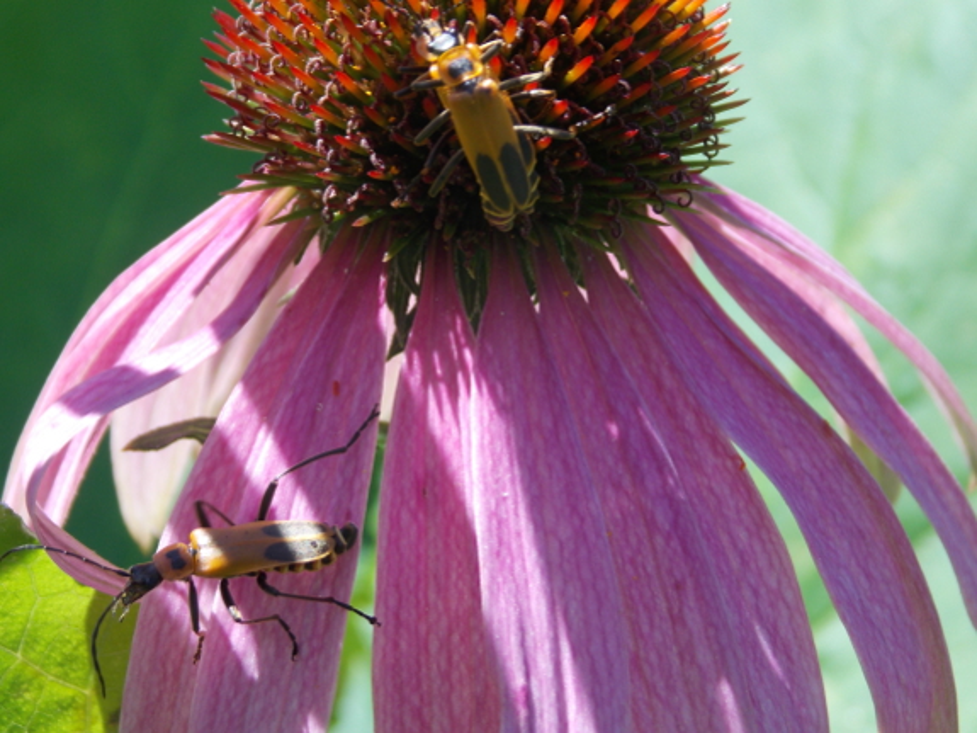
Question: What is the Euclidean distance between pixel column 597, row 157 and the goldenrod leatherwing beetle at column 481, row 121 (centimeters)?
Answer: approx. 1.1 cm

Question: So how far away from us is the goldenrod leatherwing beetle at column 481, row 121 in this picture (centimeters)?
Answer: approx. 7.6 cm

Question: What is the distance between the camera and pixel column 597, row 157 (centimeters)?
Answer: approx. 8.5 cm

Question: Is pixel column 260, row 119 more than 20 cm from where the picture was taken?
Answer: no

Question: camera to pixel column 525, row 499 distance pls
Report lengths in centimeters.
Answer: approx. 7.6 cm

Question: Looking at this photo, what's the depth of pixel column 609, row 249 (centimeters)?
Answer: approx. 8.8 cm

Question: What is the Euclidean distance between pixel column 525, row 499 and pixel column 260, row 119 (centimeters)?
Answer: approx. 2.8 cm

